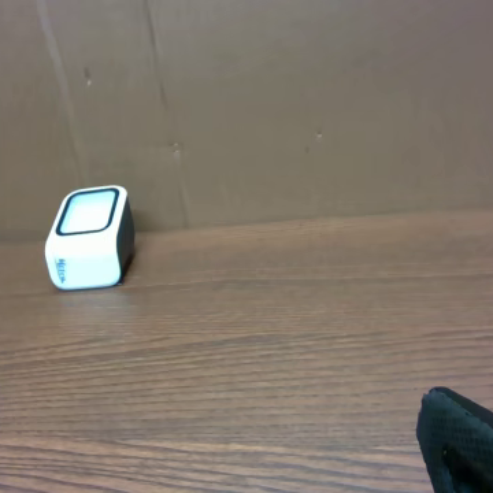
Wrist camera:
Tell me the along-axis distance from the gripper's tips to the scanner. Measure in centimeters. 39.6 cm
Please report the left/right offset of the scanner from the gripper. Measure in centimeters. 14.0 cm left
